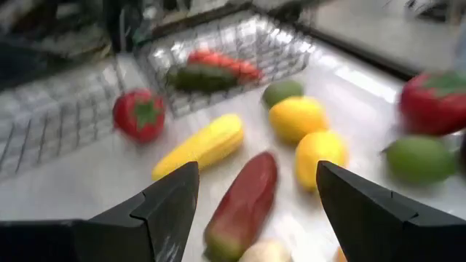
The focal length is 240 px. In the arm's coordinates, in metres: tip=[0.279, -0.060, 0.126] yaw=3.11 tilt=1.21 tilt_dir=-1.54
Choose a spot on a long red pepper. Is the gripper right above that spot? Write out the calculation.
Long red pepper: pixel (244, 196)
Spot straight below the gripper: (273, 255)
Offset right in the picture ≈ -0.020 m
Offset up in the picture ≈ 0.054 m
Picture right, in the arm's axes = (cos(yaw), sin(yaw)) = (cos(3.11), sin(3.11)) = (-1.000, 0.032)
Picture up, in the arm's axes = (-sin(yaw), cos(yaw)) = (-0.032, -1.000)
Move = offset right × picture right + offset up × picture up = -0.020 × (-1.000, 0.032) + 0.054 × (-0.032, -1.000) = (0.018, -0.055) m
Goal = tip + move = (0.279, -0.060) + (0.018, -0.055) = (0.297, -0.115) m
Length of the move = √(0.018² + (-0.055)²) = 0.058 m
Lined up (within 0.02 m)? 0.058 ≥ 0.02, so no
